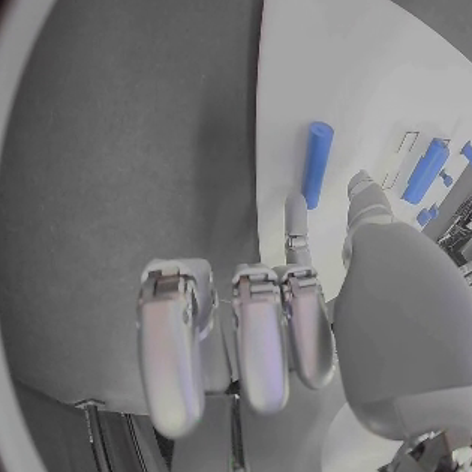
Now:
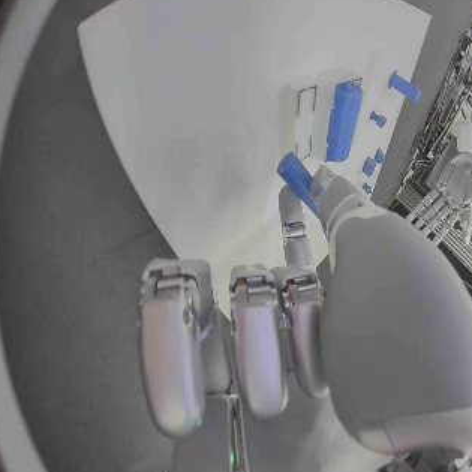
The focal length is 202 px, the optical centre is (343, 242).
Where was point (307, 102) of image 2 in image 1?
[408, 143]
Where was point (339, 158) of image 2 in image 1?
[412, 199]
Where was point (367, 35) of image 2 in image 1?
[460, 104]
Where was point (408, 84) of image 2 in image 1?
out of view
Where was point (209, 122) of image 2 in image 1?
[336, 120]
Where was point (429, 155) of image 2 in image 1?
[468, 225]
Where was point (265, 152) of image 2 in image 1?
[362, 168]
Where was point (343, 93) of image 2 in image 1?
[435, 147]
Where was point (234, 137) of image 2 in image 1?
[347, 144]
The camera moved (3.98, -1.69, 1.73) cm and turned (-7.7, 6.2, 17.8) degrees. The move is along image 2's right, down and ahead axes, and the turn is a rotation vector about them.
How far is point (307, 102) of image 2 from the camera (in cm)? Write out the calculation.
Match in image 1: (408, 143)
Lens distortion: too large to triangulate
Depth ≈ 14.0 cm
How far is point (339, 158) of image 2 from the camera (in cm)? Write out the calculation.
Match in image 1: (412, 199)
Lens distortion: too large to triangulate
Depth ≈ 19.8 cm
